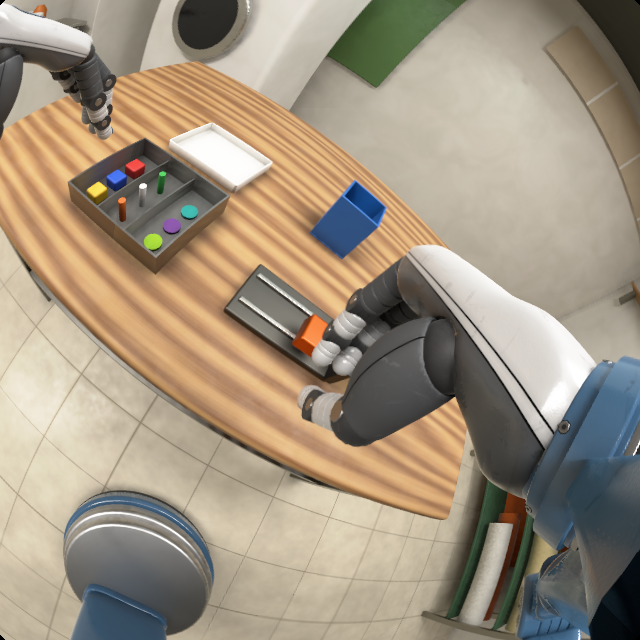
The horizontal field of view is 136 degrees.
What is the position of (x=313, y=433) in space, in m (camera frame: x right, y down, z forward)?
(-0.011, 0.193, 0.433)

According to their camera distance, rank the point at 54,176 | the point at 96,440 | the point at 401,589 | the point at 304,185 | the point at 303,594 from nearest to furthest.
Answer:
the point at 54,176, the point at 304,185, the point at 96,440, the point at 303,594, the point at 401,589

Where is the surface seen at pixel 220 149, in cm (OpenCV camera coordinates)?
(-25.1, -43.1, 55.8)

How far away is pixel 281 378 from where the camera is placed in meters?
0.442

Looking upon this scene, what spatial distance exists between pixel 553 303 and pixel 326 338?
351.5cm

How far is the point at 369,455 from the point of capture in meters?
0.472

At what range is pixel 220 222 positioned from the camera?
48.9 cm

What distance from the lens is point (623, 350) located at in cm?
145.3

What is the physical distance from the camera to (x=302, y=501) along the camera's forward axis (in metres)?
1.116

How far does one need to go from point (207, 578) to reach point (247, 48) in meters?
2.544

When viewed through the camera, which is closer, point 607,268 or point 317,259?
point 317,259

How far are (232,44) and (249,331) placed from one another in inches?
68.98

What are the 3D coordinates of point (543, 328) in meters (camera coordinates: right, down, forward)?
(0.069, 0.003, 0.064)

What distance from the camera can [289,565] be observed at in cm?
93.0

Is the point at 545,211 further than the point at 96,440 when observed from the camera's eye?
Yes

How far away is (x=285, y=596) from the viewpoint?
83.3cm

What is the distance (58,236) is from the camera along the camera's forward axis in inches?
11.66

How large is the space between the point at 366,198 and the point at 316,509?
1359 mm

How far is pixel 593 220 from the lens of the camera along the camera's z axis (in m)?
1.513

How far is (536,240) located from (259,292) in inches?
112.16

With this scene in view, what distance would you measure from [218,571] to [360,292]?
4.449 ft

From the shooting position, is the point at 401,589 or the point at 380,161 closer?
the point at 401,589

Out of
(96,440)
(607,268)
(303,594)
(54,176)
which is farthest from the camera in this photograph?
(607,268)
